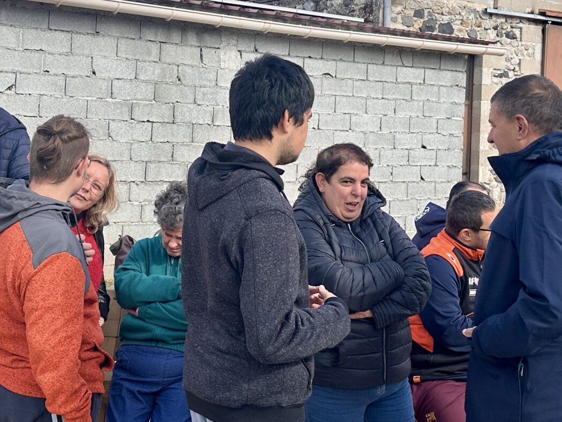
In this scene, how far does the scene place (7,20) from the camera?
25.0 feet

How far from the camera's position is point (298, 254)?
2.41m

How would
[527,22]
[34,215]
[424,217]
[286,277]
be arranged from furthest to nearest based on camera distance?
[527,22] → [424,217] → [34,215] → [286,277]

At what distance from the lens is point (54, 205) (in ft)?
9.74

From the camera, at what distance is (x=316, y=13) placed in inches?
456

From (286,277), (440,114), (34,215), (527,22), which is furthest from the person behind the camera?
(527,22)

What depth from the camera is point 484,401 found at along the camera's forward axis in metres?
3.00

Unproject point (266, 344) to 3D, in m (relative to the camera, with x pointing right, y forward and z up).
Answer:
(-0.04, 2.35, -0.34)

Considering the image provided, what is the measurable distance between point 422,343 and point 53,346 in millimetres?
1644

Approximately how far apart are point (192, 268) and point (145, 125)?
245 inches

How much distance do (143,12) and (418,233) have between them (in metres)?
4.86

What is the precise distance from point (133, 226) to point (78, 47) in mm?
1782

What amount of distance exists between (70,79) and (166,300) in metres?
4.76

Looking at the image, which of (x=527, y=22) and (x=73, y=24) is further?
(x=527, y=22)

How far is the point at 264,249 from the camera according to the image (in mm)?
2337

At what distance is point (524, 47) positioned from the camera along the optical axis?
13138mm

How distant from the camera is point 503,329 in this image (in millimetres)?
2818

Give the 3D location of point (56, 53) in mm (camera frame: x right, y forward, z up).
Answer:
(-2028, 7923, 1418)

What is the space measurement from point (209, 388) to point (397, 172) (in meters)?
8.04

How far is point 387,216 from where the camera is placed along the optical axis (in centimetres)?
342

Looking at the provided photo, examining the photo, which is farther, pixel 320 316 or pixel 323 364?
pixel 323 364

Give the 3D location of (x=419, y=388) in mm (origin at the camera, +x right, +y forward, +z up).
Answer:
(570, 3867, -725)
